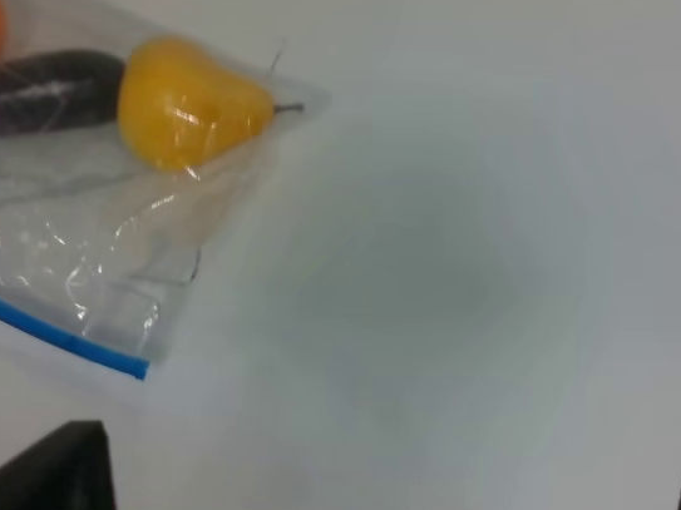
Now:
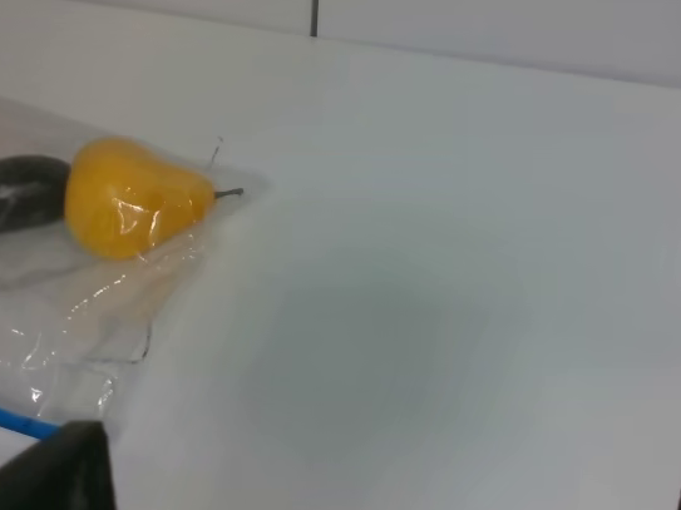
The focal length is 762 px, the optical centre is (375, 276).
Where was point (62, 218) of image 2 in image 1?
[114, 121]
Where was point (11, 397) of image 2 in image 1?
[56, 311]
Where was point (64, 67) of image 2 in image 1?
out of view
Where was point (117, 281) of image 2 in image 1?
[168, 198]
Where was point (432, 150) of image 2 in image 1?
[511, 73]
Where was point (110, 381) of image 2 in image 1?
[156, 306]
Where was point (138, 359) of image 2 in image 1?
[186, 280]
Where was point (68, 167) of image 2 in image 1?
[123, 66]
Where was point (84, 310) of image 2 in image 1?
[133, 223]
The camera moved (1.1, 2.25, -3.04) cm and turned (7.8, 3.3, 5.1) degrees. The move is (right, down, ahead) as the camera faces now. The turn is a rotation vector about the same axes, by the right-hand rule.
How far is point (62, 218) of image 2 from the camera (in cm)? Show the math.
Match in image 1: (114, 121)
Lens distortion: small
Corrected for the turn = (114, 121) rotated by (-7.8, -3.3, -5.1) degrees = (60, 250)
Parallax in y = 250 - 218 = 32 px
Pixels from centre = 250 - 276 = -26 px
Depth = (focal length · move down - pixels from centre · move ahead) / parallax = (762 · 2.25 - (-26) · (-3.04)) / 32 = (1714.5 - 79.04) / 32 = 1635.46 / 32 = 51.1 cm
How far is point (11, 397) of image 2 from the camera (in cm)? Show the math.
Match in image 1: (56, 311)
Lens distortion: small
Corrected for the turn = (56, 311) rotated by (-7.8, -3.3, -5.1) degrees = (6, 450)
Parallax in y = 450 - 397 = 53 px
Pixels from centre = 450 - 276 = 174 px
Depth = (focal length · move down - pixels from centre · move ahead) / parallax = (762 · 2.25 - 174 · (-3.04)) / 53 = (1714.5 - (-528.96)) / 53 = 2243.46 / 53 = 42.3 cm
